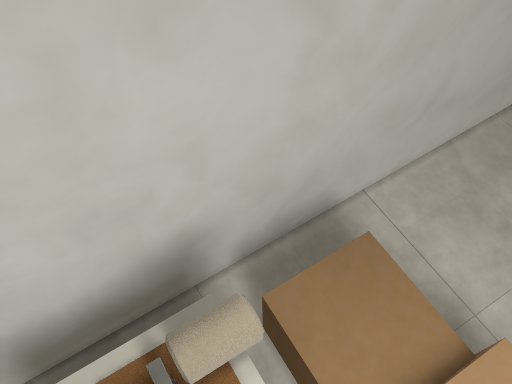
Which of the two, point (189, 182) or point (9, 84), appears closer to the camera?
point (9, 84)

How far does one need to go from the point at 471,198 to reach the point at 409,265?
645mm

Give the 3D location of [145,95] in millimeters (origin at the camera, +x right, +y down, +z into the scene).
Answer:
(-320, -280, 1275)

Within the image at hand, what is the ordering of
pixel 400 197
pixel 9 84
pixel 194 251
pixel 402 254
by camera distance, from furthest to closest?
1. pixel 400 197
2. pixel 402 254
3. pixel 194 251
4. pixel 9 84

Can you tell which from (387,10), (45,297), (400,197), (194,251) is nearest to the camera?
(387,10)

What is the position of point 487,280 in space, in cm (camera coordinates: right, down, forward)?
(129.6, 49.6, 246.4)

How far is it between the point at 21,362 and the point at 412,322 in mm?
1782

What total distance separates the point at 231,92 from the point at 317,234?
1389mm

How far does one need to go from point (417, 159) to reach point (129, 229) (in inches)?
78.87

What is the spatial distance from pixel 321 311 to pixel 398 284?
368mm

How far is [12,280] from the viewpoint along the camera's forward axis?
61.84 inches

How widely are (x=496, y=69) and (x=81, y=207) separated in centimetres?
236.7

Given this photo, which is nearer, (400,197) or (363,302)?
(363,302)

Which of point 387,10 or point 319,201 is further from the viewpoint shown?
point 319,201

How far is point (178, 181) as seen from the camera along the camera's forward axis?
1.672m

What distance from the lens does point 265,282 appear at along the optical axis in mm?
2485

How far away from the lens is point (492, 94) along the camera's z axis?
280.6 cm

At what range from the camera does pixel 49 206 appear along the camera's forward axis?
1.397 meters

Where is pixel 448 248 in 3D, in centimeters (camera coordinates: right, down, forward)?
(112.6, 33.0, 257.3)

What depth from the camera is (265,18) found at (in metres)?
1.306

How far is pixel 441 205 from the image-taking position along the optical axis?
8.954 ft

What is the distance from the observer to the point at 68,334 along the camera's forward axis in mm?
2100

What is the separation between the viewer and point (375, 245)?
204.7cm
